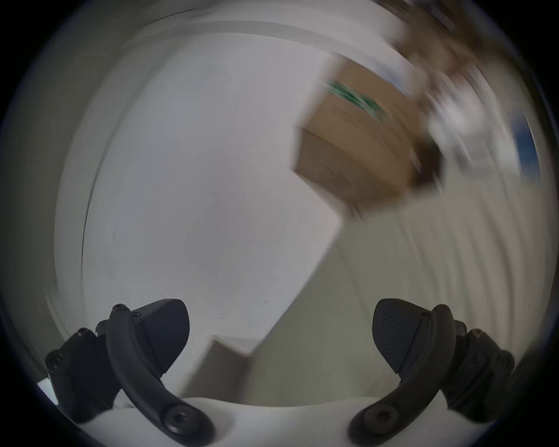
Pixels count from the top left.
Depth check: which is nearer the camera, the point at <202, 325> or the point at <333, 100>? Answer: It's the point at <333, 100>.
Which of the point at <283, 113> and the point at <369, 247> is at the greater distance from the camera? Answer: My answer is the point at <283, 113>.
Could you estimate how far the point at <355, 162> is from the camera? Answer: Roughly 577 mm from the viewpoint.
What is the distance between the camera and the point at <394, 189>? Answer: It's about 549 mm away.
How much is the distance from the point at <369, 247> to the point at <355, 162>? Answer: Roughly 353 mm.
